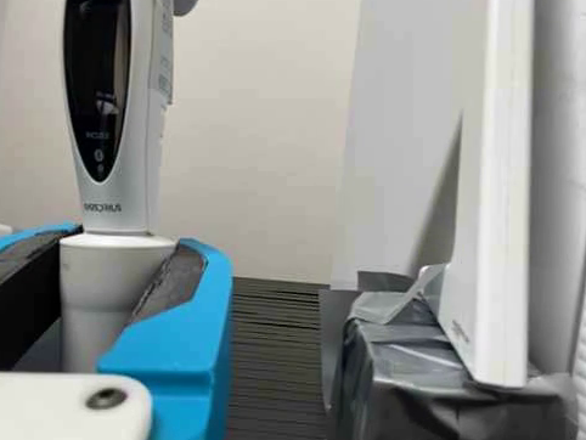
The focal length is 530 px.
Who's farther from the camera here, the point at [547, 415] or the point at [122, 118]? Reply in plain English.

The point at [547, 415] is more distant.

Who's farther from the camera here, the point at [508, 193] or the point at [240, 135]? Reply in plain English.

The point at [240, 135] is more distant.

Who's farther from the camera here, the point at [446, 325] or the point at [296, 361]? Reply in plain English.

The point at [296, 361] is more distant.

How much is the distance from the point at [296, 361] to the point at [547, 415]? Reply in plain English.

Approximately 31 cm.

What is the distance between the camera and the point at [573, 415]? Reply in plain English.

About 23 cm.

